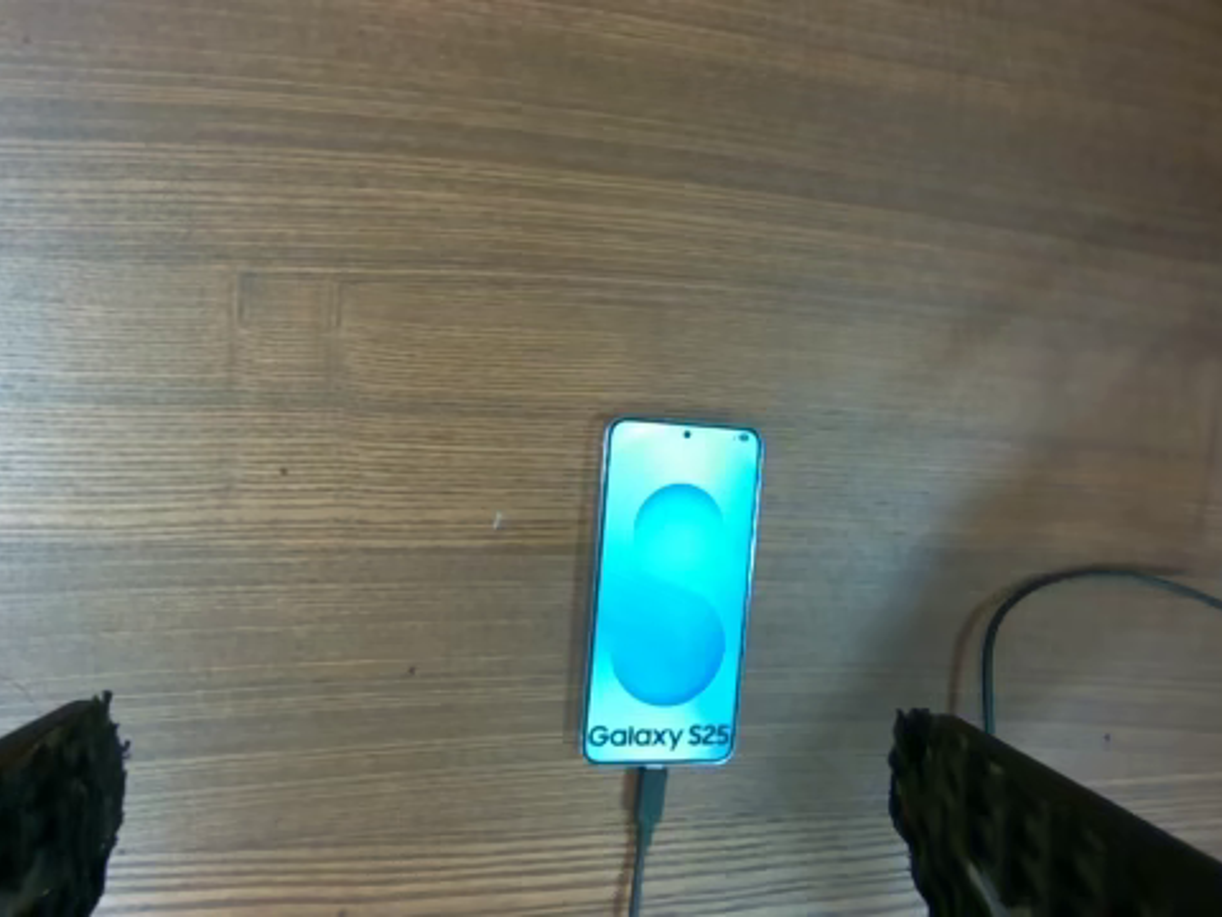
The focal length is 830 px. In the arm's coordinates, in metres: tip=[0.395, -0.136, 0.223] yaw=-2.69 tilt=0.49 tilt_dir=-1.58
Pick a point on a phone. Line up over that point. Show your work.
Phone: at (678, 467)
Spot straight below the gripper: (382, 532)
Offset right in the image ≈ 0.121 m
Offset up in the image ≈ 0.026 m
Image right, in the arm's axes = (cos(yaw), sin(yaw)) = (cos(-2.69), sin(-2.69)) = (-0.900, -0.436)
Image up, in the arm's axes = (-sin(yaw), cos(yaw)) = (0.436, -0.900)
Move = offset right × image right + offset up × image up = 0.121 × (-0.900, -0.436) + 0.026 × (0.436, -0.900) = (-0.098, -0.076) m
Goal = tip + move = (0.395, -0.136) + (-0.098, -0.076) = (0.297, -0.212) m
Length of the move = √((-0.098)² + (-0.076)²) = 0.124 m
Lined up to begin with (within 0.02 m)? 0.124 ≥ 0.02, so no
